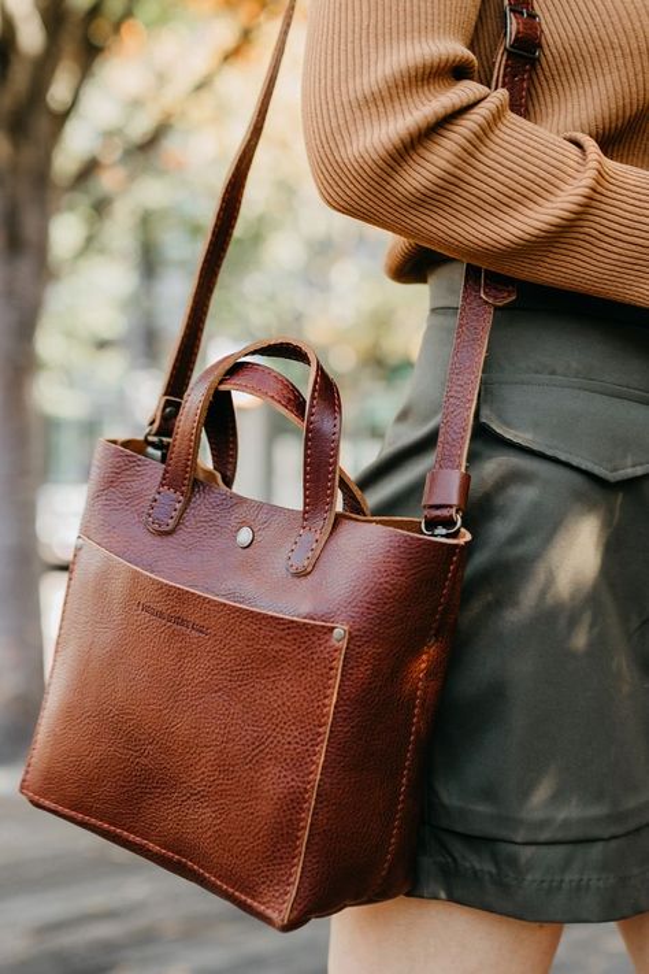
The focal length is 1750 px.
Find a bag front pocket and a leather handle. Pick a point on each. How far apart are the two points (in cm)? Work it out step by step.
Bag front pocket: pixel (188, 728), depth ≈ 116.2 cm
Leather handle: pixel (312, 450), depth ≈ 116.3 cm
Offset in the image plane ≈ 20.2 cm
Depth offset = 116.3 - 116.2 = 0.1 cm
Total distance = sqrt(offset in the image plane^2 + depth offset^2) = sqrt(20.2^2 + 0.1^2) = 20.2 cm
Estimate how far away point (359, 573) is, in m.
1.13
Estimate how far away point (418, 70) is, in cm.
112.6
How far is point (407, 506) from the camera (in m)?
1.22
